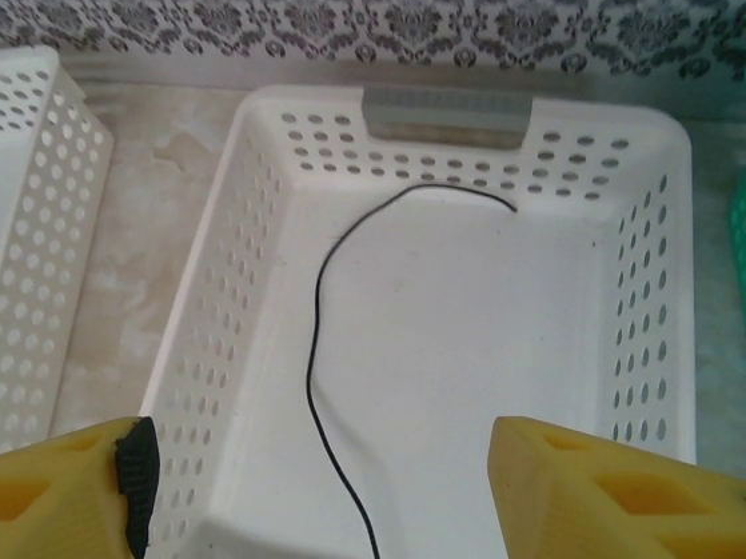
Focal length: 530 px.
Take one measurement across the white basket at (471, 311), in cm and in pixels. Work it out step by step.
Physical span ≈ 20.9 cm
Edges: (170, 323), (691, 323)
Span in pixels = 691 - 170 = 521 px
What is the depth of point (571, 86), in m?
0.308
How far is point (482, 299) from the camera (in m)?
0.291
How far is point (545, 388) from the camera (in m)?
0.267
